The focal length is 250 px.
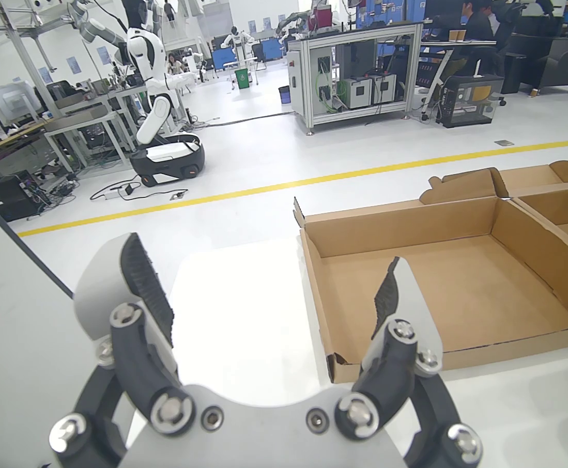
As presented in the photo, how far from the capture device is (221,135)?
3.415 m

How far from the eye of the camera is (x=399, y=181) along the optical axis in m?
1.923

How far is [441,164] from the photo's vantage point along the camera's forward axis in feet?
6.706

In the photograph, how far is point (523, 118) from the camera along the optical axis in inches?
103.36

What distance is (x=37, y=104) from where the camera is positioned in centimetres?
297.1

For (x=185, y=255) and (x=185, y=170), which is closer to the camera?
(x=185, y=255)

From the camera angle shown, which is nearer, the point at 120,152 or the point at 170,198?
the point at 170,198

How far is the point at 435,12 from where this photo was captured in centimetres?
248.9

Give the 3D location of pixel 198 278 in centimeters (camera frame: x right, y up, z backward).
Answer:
(-15.1, -7.8, -42.6)

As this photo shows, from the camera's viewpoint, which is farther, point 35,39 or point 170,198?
point 35,39

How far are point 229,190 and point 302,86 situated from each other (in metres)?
1.534

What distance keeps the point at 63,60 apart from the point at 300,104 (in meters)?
3.943

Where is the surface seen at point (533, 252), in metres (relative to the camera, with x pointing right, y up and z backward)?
(0.349, -0.026, -0.347)

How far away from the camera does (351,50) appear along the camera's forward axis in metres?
2.824

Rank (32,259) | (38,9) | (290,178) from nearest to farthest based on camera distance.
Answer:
(32,259) < (290,178) < (38,9)

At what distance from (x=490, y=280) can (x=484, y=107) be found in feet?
10.472

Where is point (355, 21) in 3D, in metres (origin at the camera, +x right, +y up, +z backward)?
(0.858, 2.537, -3.003)

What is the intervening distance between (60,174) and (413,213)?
4437mm

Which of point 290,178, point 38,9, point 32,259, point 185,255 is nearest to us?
point 32,259

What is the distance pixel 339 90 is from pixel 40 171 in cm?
408.6

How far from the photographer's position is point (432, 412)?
70 mm

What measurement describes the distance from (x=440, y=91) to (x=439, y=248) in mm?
3087

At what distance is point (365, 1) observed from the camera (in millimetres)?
2860
